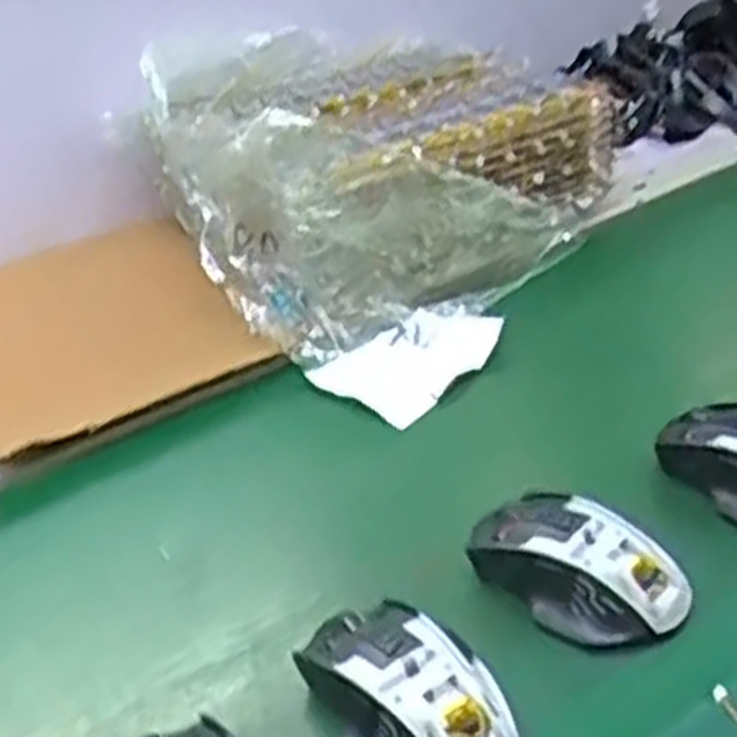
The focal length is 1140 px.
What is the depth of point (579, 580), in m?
0.565
